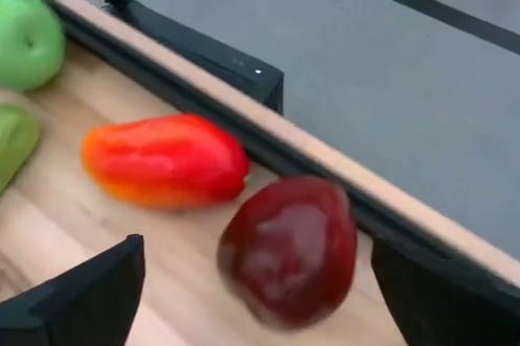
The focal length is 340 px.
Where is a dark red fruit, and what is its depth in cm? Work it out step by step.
Pixel: (289, 251)
Endpoints: (240, 296), (349, 207)
Apparent span = sqrt((349 - 240)**2 + (296 - 207)**2) = 141 px
Actual span ~ 7.8 cm
Distance = focal length * actual span / apparent span = 340 * 7.8 / 141 = 18.8 cm
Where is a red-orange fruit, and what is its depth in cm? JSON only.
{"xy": [165, 158], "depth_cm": 21.7}
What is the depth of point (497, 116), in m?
1.10
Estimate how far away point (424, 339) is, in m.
0.08
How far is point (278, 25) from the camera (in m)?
1.30
